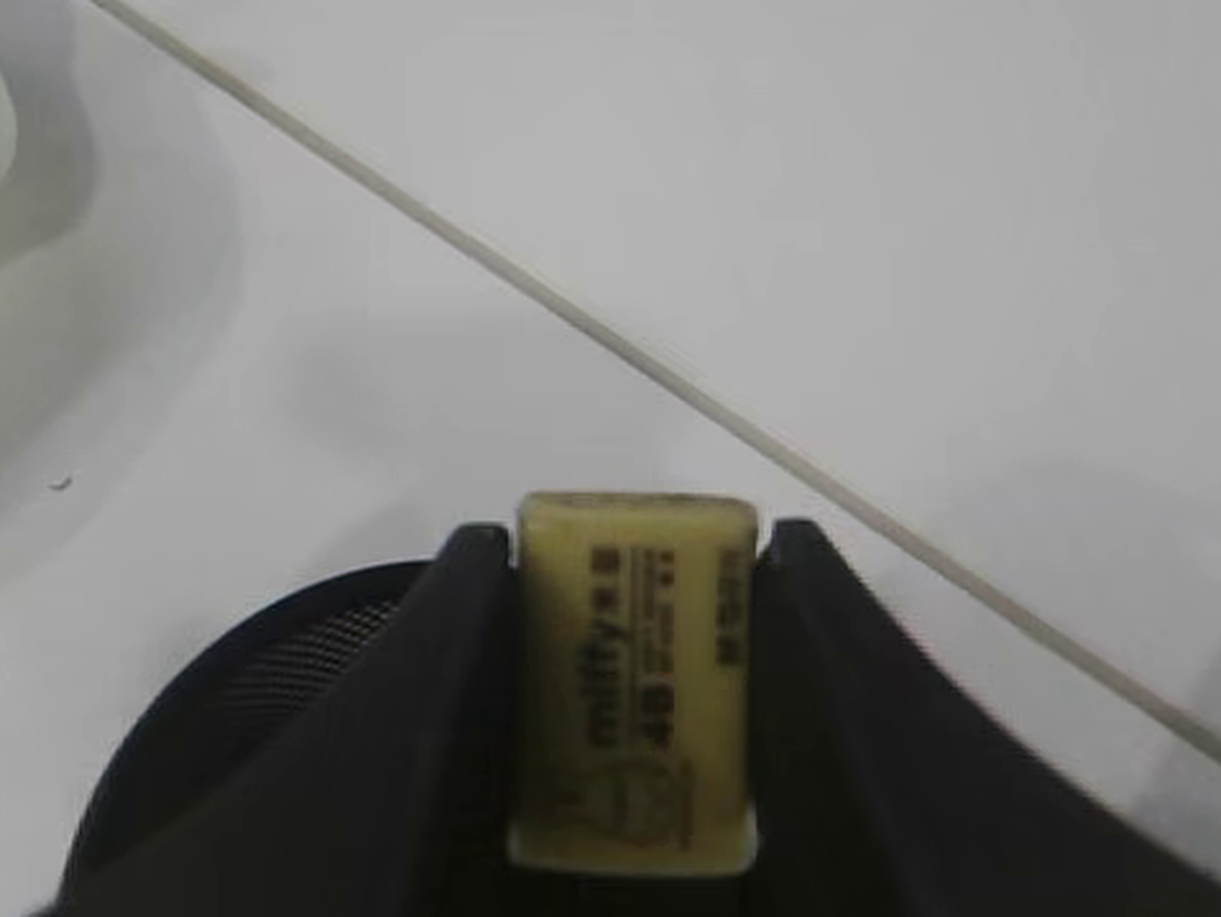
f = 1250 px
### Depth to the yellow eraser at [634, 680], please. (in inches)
4.3 inches

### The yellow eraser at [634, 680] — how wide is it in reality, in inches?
0.8 inches

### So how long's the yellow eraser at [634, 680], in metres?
0.033 metres

